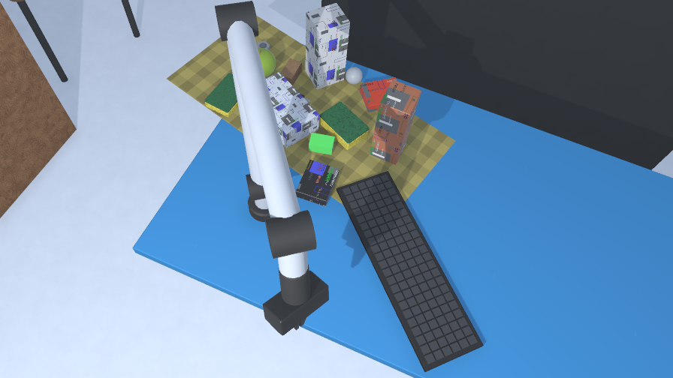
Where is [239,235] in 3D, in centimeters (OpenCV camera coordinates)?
(-21.0, 10.1, 116.2)

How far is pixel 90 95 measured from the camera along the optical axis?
2292 millimetres

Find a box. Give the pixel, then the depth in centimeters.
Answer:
(317,182), 121.0 centimeters

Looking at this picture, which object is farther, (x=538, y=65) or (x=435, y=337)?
(x=538, y=65)

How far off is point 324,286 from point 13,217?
1.641 m

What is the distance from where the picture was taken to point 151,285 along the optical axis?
1894mm

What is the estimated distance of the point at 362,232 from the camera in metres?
1.168

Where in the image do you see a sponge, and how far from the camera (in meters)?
(223, 97), 1.318 meters

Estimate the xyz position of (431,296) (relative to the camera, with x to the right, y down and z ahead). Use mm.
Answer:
(194, 220, 1101)

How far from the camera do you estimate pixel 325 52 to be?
1275 millimetres

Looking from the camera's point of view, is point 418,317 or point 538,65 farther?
point 538,65

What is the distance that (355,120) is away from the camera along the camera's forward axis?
51.00 inches

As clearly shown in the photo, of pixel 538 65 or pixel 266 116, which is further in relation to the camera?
pixel 538 65

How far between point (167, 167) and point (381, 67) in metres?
0.934

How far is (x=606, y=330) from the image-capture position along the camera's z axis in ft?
3.627

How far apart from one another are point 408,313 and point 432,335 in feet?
0.207

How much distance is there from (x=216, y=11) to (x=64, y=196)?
150.5 cm

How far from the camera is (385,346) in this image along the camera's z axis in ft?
3.484

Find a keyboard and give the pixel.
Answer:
(408,271)

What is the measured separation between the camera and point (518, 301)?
112.6 centimetres
